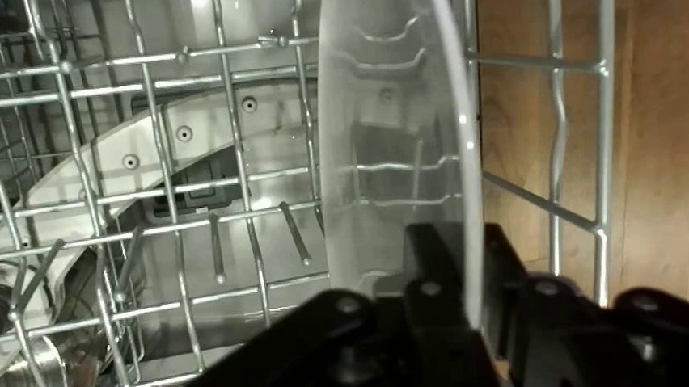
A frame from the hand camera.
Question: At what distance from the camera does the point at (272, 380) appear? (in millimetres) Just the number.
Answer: 97

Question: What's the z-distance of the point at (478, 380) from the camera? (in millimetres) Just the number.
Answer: 91

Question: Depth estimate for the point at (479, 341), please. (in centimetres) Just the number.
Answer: 10.2

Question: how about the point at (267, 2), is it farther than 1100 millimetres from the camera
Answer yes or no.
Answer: No

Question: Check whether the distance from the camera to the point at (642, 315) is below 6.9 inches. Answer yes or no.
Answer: Yes

